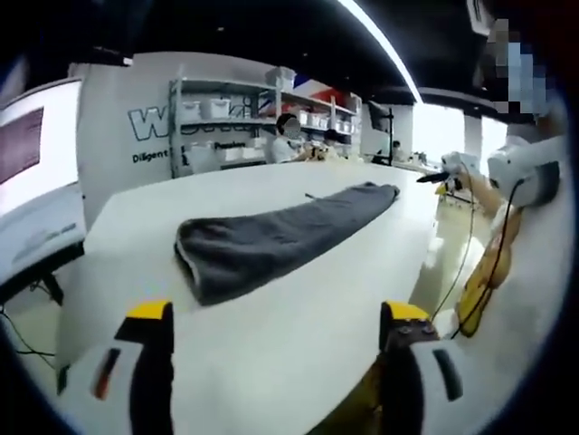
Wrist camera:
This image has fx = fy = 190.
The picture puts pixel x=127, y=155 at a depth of 174.3 centimeters.
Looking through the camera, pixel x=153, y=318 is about 7.2 centimeters away.
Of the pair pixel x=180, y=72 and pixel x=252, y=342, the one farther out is pixel x=180, y=72.
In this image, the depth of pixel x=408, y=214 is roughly 46.3 centimeters.
